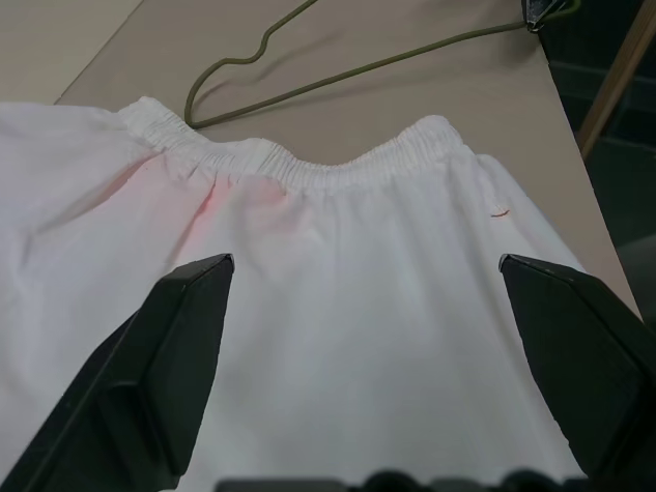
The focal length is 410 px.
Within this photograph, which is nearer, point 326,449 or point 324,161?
point 326,449

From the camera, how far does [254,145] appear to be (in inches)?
10.12

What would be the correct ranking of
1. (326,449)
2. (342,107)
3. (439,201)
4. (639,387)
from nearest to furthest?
(639,387), (326,449), (439,201), (342,107)

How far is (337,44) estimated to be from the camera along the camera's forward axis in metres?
0.350

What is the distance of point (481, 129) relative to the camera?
10.44 inches

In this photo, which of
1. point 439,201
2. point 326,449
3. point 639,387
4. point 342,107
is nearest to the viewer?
point 639,387

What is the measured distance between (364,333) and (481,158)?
0.390 ft

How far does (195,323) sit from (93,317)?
144 millimetres

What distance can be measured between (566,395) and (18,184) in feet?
0.954

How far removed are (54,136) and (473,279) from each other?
26.9 centimetres

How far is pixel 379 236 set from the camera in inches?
8.23

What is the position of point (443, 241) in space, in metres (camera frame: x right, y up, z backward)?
(0.056, 0.002, -0.200)

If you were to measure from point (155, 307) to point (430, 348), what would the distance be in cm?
12.8

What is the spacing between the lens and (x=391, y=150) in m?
0.241

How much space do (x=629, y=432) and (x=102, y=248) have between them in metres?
0.225

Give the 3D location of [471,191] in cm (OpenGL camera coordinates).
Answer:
(7.4, 2.8, -21.0)

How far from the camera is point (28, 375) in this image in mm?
179

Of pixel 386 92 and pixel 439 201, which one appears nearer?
pixel 439 201

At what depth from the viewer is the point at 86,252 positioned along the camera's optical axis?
0.212 meters

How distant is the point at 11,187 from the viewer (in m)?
0.241

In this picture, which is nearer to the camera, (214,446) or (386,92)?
(214,446)

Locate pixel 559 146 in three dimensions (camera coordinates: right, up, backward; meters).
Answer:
(0.142, 0.061, -0.249)

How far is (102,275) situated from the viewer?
20.4 centimetres
